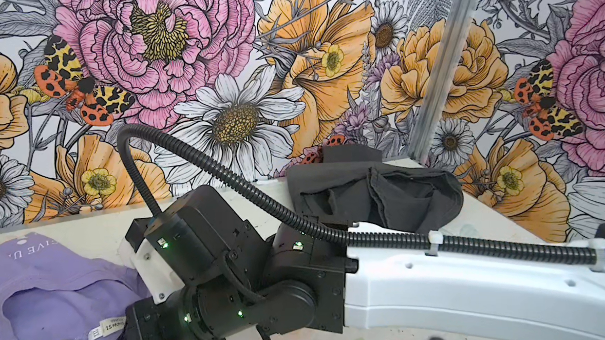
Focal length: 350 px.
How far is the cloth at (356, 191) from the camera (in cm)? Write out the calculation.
True size ≈ 36.6 cm
Opposite edges: (287, 183), (462, 205)
Size in the image = √((462 − 287)² + (205 − 183)²) = 176 px
Distance from the camera = focal length × true size ÷ size in the image = 350 × 36.6 ÷ 176 = 72.8 cm
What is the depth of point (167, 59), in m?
0.618
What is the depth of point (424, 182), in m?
0.703
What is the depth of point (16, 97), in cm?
54.7
